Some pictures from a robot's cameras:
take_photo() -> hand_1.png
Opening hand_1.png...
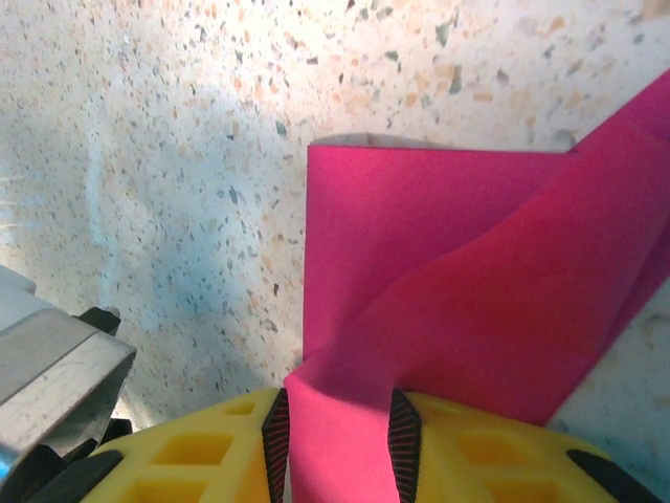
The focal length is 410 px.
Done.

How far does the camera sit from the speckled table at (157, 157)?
13.9 cm
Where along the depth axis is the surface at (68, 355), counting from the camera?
8.6 cm
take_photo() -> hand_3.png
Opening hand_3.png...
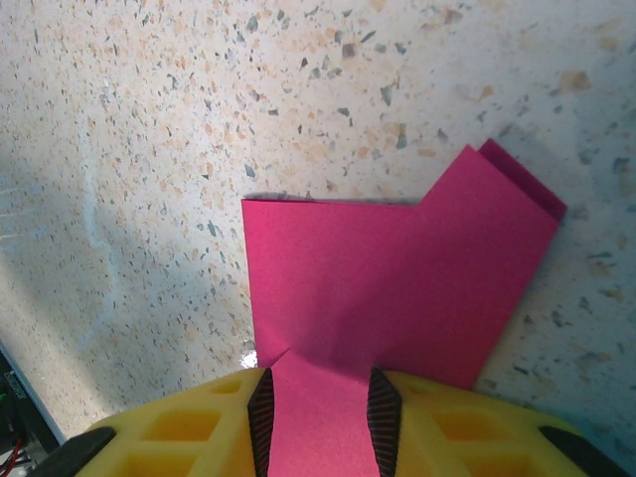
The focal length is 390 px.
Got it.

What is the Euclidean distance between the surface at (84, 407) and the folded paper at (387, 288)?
26.6 cm
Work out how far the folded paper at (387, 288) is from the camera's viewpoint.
8.3 cm
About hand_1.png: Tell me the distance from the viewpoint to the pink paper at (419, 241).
7.9 cm
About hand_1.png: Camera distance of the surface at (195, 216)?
13.1 cm
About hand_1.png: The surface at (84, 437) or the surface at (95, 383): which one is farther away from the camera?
The surface at (84, 437)
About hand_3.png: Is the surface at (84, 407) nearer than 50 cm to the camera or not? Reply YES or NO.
YES
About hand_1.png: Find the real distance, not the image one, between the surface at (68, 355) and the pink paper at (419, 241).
7.7 cm
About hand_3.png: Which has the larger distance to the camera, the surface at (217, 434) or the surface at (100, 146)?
The surface at (100, 146)
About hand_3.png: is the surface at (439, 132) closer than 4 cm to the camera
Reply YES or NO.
NO
